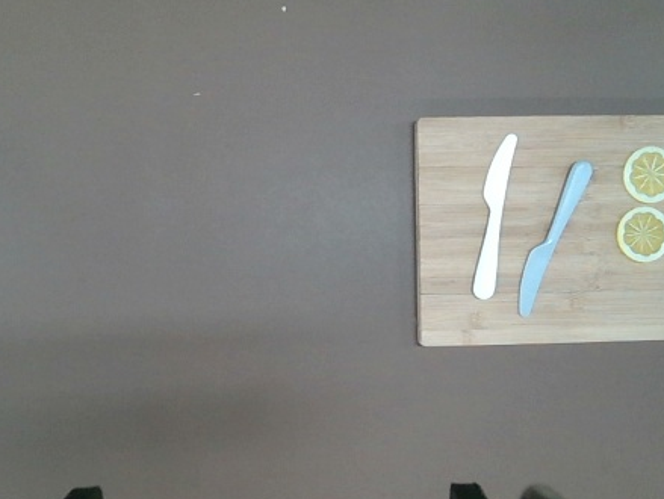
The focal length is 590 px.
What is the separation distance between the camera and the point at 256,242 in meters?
0.62

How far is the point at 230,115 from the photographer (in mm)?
616

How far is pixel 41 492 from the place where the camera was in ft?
1.97

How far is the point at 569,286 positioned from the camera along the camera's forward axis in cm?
62.8

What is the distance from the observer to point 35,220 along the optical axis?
60.3 cm

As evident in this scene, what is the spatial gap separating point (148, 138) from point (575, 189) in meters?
0.45

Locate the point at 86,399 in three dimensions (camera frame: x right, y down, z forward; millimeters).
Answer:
(-260, 160, 604)

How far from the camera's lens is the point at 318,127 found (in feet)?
2.04

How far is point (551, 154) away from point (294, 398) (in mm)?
375

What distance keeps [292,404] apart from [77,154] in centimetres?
34.6

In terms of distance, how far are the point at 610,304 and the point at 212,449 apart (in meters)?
0.45

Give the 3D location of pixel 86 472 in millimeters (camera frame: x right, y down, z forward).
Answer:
(-262, 238, 603)

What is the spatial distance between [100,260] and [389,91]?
35.2 centimetres

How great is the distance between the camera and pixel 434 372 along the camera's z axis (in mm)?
626

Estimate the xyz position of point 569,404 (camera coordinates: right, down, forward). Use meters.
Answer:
(0.259, 0.169, 0.635)

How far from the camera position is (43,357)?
602 millimetres

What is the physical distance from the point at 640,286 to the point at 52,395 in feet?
2.10

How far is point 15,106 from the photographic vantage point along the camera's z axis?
60.3 centimetres
